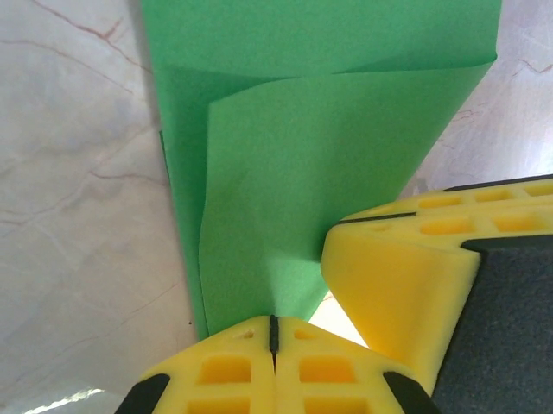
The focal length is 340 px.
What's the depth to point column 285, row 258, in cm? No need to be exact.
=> 9 centimetres
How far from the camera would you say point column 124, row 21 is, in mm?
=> 53 millimetres
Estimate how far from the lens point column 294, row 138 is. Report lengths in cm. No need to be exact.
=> 8 centimetres
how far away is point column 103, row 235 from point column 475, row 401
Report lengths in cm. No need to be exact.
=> 8 centimetres
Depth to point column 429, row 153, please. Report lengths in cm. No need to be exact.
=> 11 centimetres
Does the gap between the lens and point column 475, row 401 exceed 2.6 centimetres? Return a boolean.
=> true
